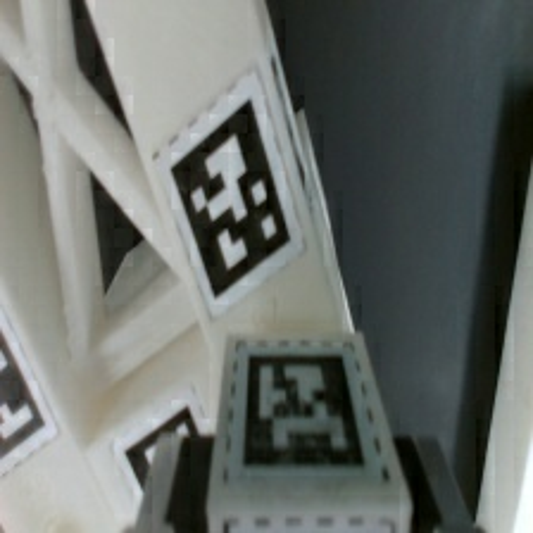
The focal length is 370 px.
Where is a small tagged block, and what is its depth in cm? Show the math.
Position in the image: (303, 441)
Opposite edges: (217, 434), (389, 434)
Size in the image = 389 - 217 = 172 px
Real size ≈ 3.1 cm
Depth = focal length · real size / size in the image = 370 · 3.1 / 172 = 6.7 cm
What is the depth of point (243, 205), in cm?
9.6
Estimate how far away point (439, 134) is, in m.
0.177
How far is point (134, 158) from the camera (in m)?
0.104
